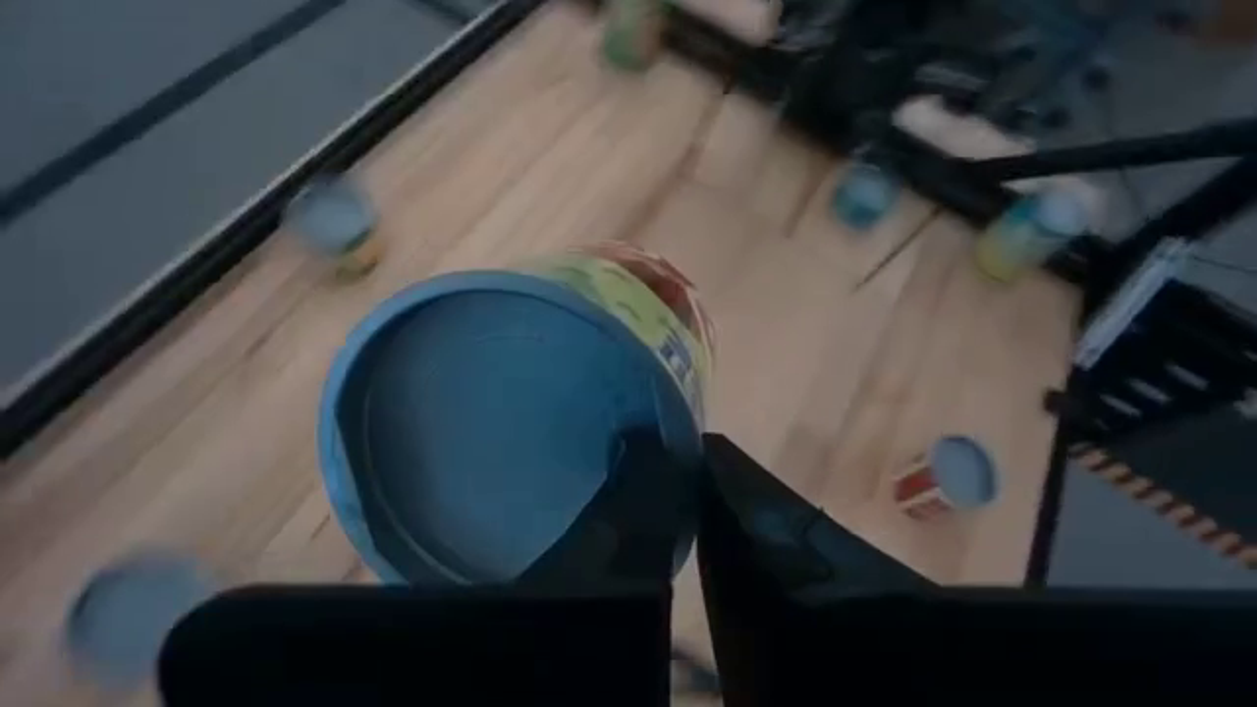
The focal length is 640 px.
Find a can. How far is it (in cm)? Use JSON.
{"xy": [945, 482], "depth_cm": 51.9}
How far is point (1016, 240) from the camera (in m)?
0.667
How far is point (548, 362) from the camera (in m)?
0.111
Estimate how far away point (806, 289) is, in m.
0.593
